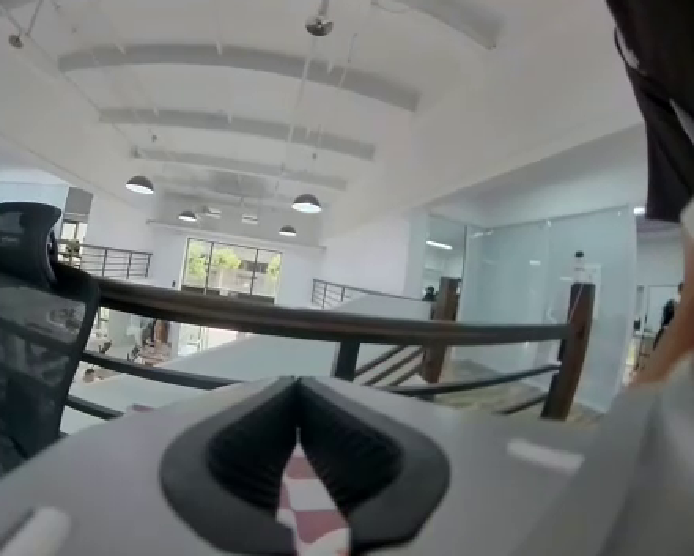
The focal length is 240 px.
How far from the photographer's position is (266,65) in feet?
7.082

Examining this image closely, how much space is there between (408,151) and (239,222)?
156.60 inches

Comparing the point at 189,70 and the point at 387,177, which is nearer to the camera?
the point at 189,70

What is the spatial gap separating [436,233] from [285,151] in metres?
3.131

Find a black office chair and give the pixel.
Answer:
(19, 314)

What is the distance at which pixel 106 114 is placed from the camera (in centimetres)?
219.9

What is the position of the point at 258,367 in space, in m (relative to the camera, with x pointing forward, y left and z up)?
(1.817, 0.700, -0.758)

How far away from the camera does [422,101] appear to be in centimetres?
287.3

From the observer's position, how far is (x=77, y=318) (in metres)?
0.267

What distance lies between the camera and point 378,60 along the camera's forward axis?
225.7 centimetres

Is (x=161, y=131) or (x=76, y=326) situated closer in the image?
(x=76, y=326)

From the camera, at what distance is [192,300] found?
49.0cm

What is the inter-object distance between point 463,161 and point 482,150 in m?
0.266

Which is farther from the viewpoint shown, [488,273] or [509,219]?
[488,273]

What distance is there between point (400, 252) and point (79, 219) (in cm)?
630.8

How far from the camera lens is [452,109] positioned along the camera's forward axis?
2.462m

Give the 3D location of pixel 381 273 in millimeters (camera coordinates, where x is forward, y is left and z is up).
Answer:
(4053, -581, 76)

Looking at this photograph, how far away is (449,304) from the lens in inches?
100.73
